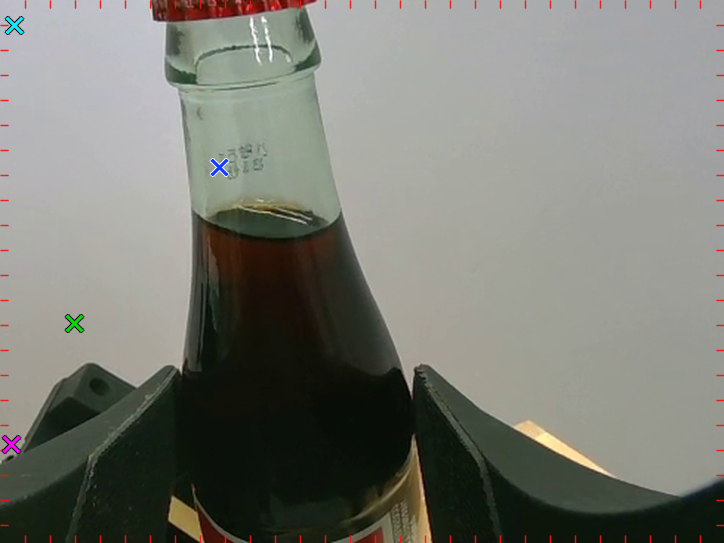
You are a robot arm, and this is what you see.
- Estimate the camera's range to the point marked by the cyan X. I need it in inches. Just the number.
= 25.6
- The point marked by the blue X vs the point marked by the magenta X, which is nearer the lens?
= point marked by the blue X
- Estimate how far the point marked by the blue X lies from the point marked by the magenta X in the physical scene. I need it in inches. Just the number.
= 36.1
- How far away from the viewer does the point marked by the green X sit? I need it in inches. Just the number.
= 32.6
